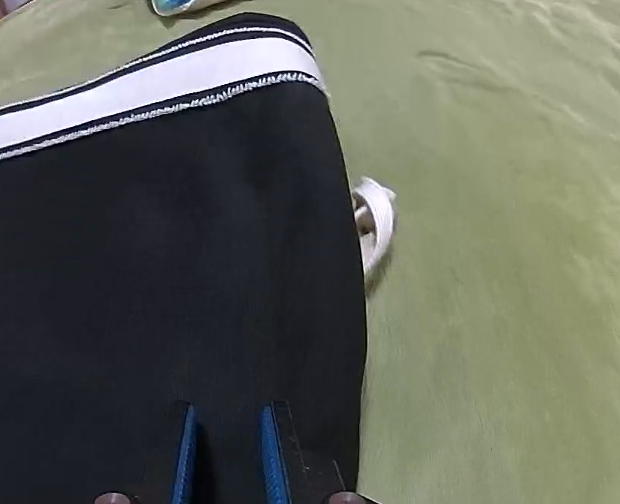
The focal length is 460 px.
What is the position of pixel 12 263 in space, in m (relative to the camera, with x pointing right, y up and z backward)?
(-0.131, -0.003, -0.175)

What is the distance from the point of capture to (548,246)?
0.211 metres

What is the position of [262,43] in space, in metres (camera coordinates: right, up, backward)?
(-0.020, 0.106, -0.218)

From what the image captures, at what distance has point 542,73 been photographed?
351 mm

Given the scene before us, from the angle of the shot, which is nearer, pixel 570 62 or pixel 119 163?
pixel 119 163

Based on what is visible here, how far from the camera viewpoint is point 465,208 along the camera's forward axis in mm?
234

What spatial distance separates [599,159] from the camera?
0.260m

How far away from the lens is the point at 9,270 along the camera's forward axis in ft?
0.567

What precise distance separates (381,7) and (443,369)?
0.457 meters

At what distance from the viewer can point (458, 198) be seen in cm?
24.1

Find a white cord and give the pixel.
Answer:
(378,215)

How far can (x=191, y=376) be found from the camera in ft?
0.442

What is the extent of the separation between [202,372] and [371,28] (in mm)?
410

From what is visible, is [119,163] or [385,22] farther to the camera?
[385,22]

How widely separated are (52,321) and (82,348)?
0.069ft

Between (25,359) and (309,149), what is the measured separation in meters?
0.135

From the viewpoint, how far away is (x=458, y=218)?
22.9 cm

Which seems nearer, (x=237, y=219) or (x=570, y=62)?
(x=237, y=219)
